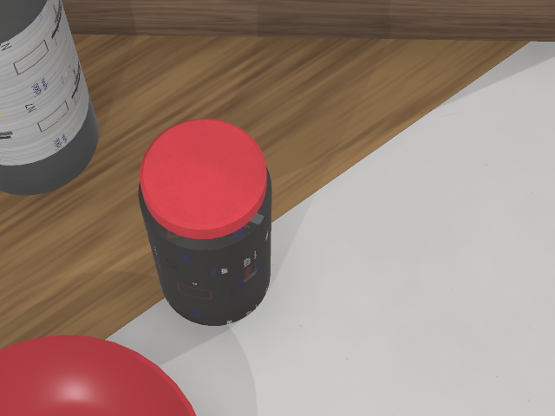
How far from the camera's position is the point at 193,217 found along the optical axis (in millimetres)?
448

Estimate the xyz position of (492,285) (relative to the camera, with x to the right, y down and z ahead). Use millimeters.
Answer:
(135, 49, 585)

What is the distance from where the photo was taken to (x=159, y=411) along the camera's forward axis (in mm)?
525

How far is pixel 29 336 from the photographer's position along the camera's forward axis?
56.4cm

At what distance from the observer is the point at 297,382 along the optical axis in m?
0.56

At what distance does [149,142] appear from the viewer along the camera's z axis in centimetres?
62.7

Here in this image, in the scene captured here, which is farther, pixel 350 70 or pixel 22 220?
pixel 350 70

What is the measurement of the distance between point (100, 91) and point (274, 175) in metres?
0.14

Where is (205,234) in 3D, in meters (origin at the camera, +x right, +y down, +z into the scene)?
(-0.035, 0.013, 0.453)

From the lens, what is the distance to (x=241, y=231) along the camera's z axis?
18.29 inches

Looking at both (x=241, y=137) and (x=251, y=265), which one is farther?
(x=251, y=265)

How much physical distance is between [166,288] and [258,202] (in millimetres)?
110

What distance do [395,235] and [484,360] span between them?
96mm

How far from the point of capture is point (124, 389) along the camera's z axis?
53.3cm

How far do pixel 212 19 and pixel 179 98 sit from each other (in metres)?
0.06

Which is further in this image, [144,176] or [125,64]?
[125,64]

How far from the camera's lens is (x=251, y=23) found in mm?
654
